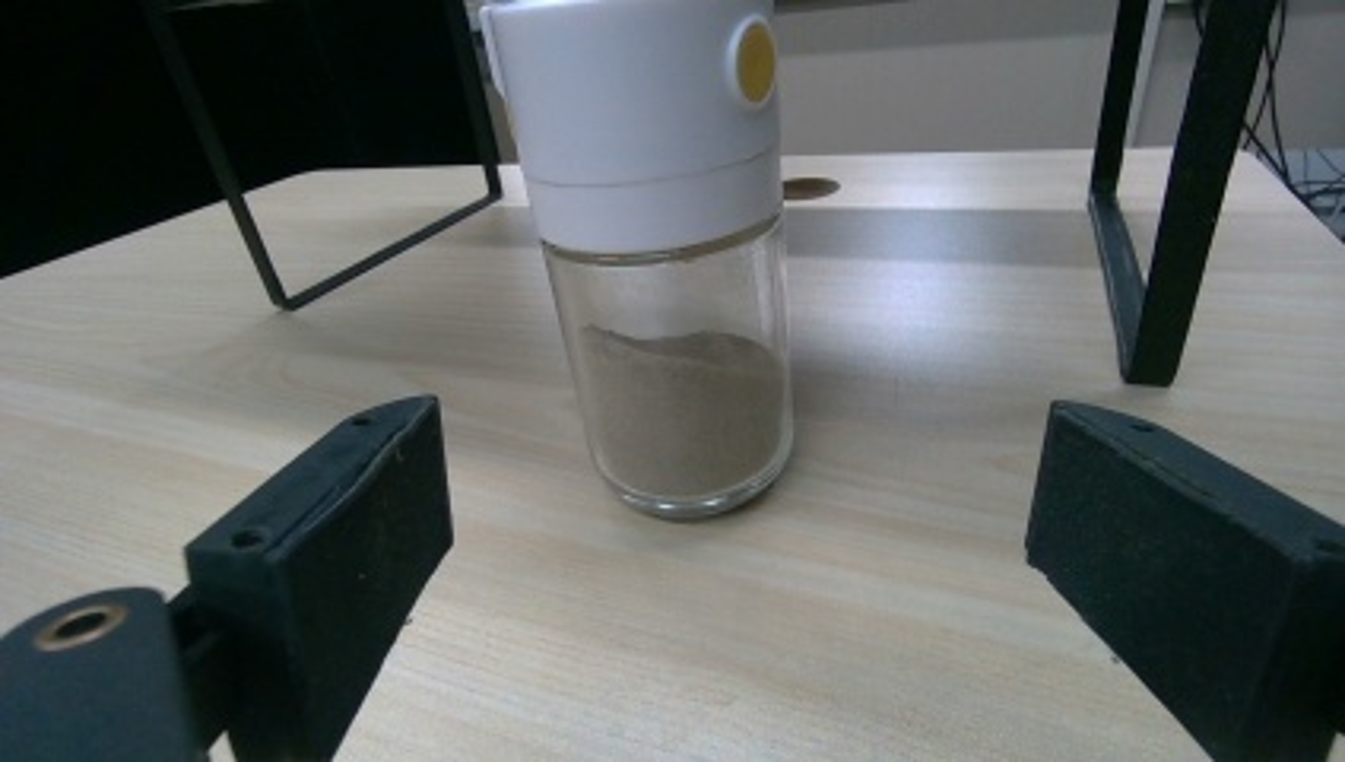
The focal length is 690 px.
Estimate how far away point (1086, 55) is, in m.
1.183
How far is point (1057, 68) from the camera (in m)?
1.212
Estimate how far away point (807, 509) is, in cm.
24.3
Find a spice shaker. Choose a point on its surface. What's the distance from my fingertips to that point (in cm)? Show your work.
Where the fingertips would meet: pixel (726, 434), depth ≈ 11.2 cm
Spice shaker: pixel (632, 77), depth ≈ 16.0 cm
Ahead = object depth - fingertip depth = 16.0 - 11.2 = 4.8 cm
Right of the fingertips ≈ -1.8 cm
Down from the fingertips ≈ -7.9 cm
Total distance = √(ahead² + right² + down²) = √(4.8² + (-1.8)² + (-7.9)²) = 9.4 cm
